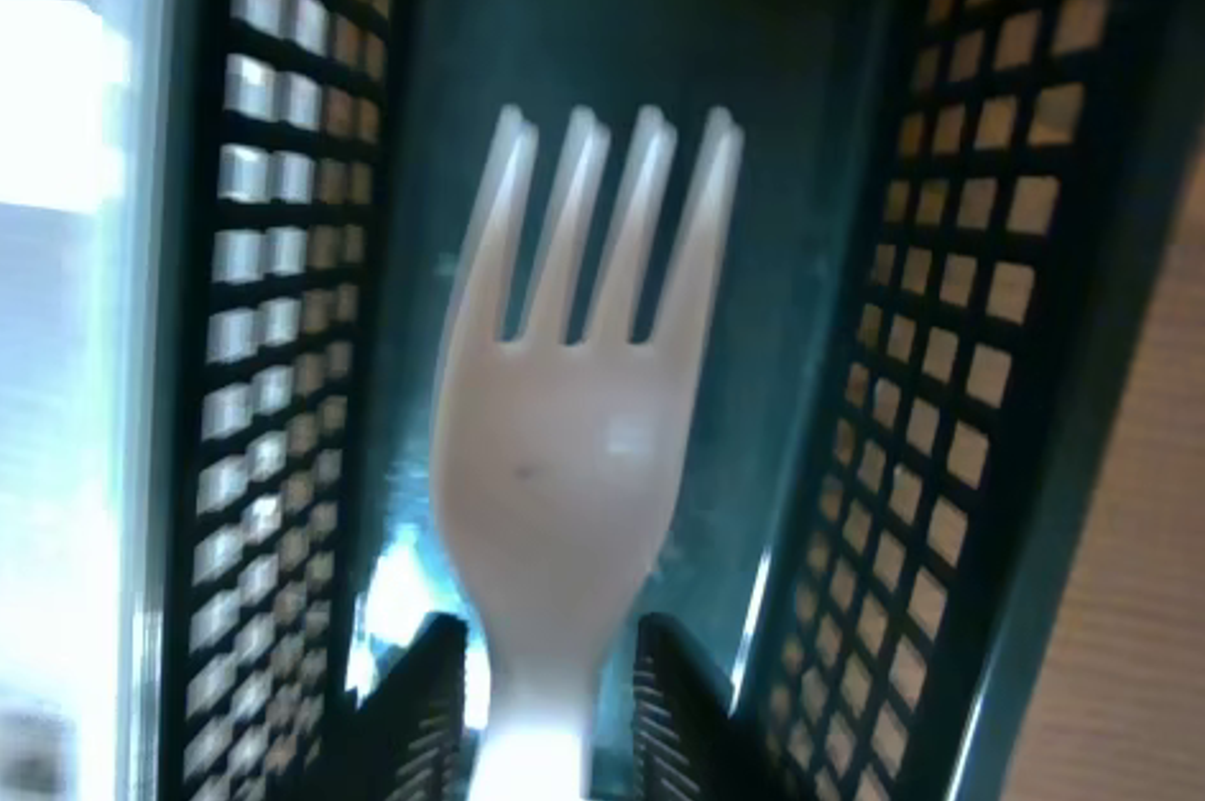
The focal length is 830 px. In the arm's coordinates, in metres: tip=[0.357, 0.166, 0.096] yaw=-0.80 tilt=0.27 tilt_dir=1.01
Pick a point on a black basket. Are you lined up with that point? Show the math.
Black basket: pixel (950, 215)
Going straight down, the gripper lands at: (573, 446)
Gap right in the image ≈ 0.066 m
Gap up in the image ≈ 0.054 m
Image right, in the arm's axes = (cos(yaw), sin(yaw)) = (cos(-0.80), sin(-0.80)) = (0.697, -0.717)
Image up, in the arm's axes = (-sin(yaw), cos(yaw)) = (0.717, 0.697)
Move = gap right × image right + gap up × image up = 0.066 × (0.697, -0.717) + 0.054 × (0.717, 0.697) = (0.085, -0.010) m
New position = tip + move = (0.357, 0.166) + (0.085, -0.010) = (0.442, 0.156) m
Length of the move = √(0.085² + (-0.010)²) = 0.086 m
Lined up (within 0.02 m)? 0.086 ≥ 0.02, so no
